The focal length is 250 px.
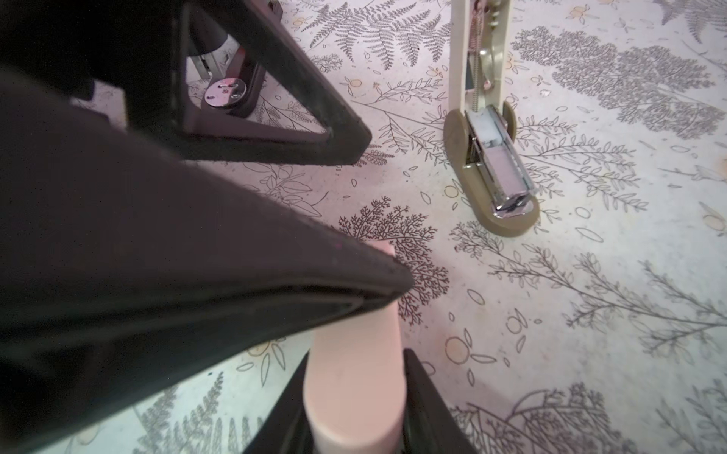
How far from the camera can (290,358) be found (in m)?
0.10

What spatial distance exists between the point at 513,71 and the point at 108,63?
217 mm

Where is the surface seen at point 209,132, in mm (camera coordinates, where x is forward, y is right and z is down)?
(84, -49, -27)

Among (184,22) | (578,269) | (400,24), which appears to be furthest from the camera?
(400,24)

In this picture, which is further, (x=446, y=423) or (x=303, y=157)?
(x=303, y=157)

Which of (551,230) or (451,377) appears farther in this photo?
(551,230)

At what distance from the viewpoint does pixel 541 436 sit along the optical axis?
3.41 inches

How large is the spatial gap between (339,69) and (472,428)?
0.703 feet

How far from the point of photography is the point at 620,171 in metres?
0.14

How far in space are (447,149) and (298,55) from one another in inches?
4.00

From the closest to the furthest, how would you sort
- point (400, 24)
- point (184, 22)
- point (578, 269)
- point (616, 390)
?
point (184, 22)
point (616, 390)
point (578, 269)
point (400, 24)

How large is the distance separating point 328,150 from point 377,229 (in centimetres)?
5.1

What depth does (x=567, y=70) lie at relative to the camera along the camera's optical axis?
17.7 cm

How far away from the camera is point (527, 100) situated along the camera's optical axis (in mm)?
166

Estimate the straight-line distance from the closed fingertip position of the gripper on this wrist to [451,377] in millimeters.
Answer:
37

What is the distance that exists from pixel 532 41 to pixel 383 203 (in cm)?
18.2

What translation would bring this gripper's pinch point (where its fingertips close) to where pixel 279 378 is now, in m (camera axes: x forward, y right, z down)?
(0.006, -0.030, 0.008)

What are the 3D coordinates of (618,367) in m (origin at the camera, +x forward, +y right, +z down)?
(0.094, 0.096, 0.051)

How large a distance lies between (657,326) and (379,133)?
0.15m

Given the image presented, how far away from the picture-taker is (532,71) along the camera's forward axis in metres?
0.18

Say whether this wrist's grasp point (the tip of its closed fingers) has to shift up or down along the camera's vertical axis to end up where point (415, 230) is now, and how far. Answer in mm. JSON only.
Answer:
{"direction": "up", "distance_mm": 46}

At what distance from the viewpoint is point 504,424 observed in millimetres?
89

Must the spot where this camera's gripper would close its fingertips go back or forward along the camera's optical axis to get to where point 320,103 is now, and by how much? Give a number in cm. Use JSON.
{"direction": "back", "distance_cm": 1.7}

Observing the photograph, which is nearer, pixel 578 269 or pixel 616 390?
pixel 616 390

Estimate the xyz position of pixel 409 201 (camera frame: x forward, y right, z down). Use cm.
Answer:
(13.5, 2.7, -0.9)

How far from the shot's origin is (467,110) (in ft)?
0.42

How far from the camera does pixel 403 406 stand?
58 millimetres
